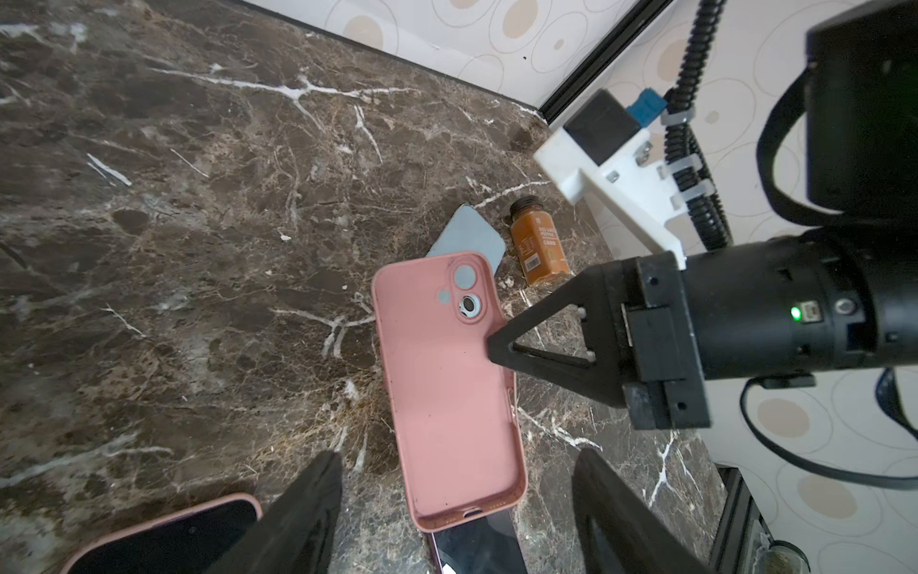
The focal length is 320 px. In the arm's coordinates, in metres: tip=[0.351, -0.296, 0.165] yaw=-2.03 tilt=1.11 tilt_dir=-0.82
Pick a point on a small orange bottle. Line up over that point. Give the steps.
Small orange bottle: pixel (539, 245)
Going straight down, the gripper lands at: (309, 483)
Error right in the image ~ 0.205 m
Error up in the image ~ 0.234 m
Image right, in the arm's axes = (cos(yaw), sin(yaw)) = (cos(-2.03), sin(-2.03)) = (-0.443, -0.896)
Image up, in the arm's axes = (-sin(yaw), cos(yaw)) = (0.896, -0.443)
Move = error right * image right + error up * image up = 0.205 * (-0.443, -0.896) + 0.234 * (0.896, -0.443) = (0.119, -0.287) m
Target = tip + move = (0.351, -0.296) + (0.119, -0.287) = (0.470, -0.583) m
Distance to move = sqrt(0.119**2 + (-0.287)**2) = 0.311 m
Lined up already (within 0.02 m)? 0.311 >= 0.02, so no
